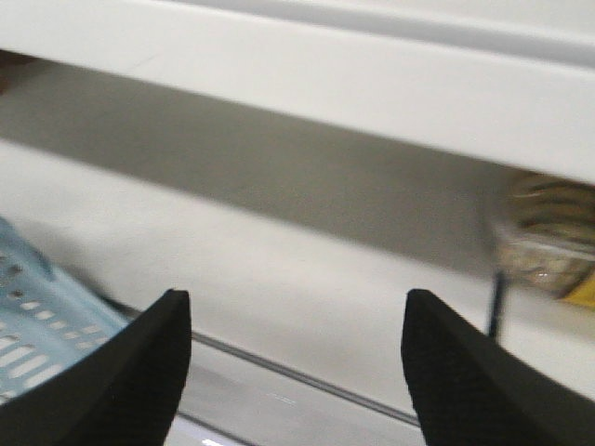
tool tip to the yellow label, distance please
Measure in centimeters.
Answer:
32.8 cm
